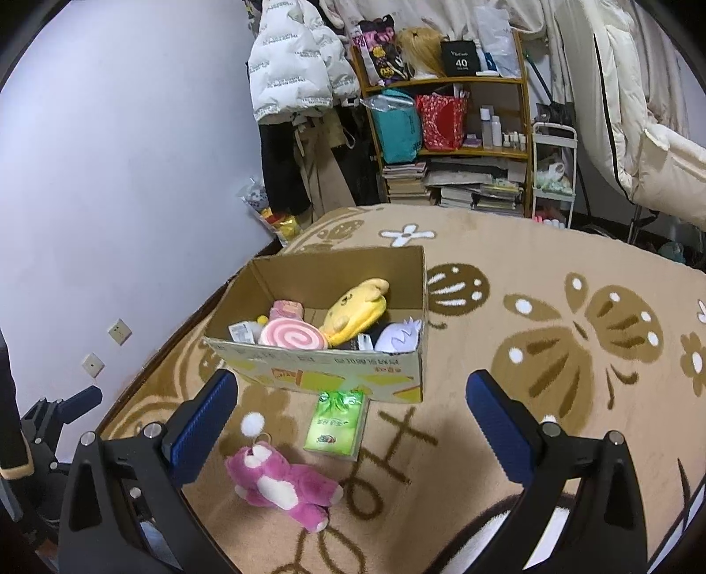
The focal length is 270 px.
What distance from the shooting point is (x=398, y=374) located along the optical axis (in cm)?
23.9

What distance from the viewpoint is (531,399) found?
239 mm

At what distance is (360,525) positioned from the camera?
0.623ft

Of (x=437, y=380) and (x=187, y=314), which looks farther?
(x=187, y=314)

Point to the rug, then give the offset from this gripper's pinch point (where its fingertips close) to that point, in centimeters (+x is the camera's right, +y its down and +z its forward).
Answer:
[529,274], offset (28.7, -6.7, 24.4)

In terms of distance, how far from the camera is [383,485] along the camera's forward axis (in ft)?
0.719

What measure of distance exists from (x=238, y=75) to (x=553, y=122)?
1456 millimetres

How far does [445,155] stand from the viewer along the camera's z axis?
40.95 inches

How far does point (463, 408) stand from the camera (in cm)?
26.0

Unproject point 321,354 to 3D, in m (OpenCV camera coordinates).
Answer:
(-0.027, 0.054, 0.234)

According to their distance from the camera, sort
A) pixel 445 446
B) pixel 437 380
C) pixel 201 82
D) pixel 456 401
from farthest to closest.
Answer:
1. pixel 201 82
2. pixel 437 380
3. pixel 456 401
4. pixel 445 446

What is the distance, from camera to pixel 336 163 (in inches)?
45.10

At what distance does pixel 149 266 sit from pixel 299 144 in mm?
840

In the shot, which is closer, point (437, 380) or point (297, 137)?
point (437, 380)

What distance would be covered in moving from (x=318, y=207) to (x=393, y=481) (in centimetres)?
122.3

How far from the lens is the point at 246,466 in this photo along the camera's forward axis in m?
0.210

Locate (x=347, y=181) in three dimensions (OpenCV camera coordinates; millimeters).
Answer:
(-25, -527, 1217)

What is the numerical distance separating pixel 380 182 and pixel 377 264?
40.61 inches
